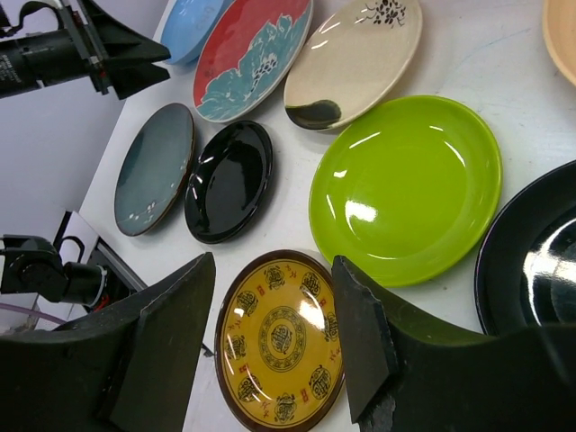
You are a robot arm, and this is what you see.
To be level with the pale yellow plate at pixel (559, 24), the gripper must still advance 16.0 cm.
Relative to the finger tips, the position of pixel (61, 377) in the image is lower.
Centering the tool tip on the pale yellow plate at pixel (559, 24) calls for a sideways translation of 17.9 cm right.
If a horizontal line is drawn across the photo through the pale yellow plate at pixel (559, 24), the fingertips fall below it.
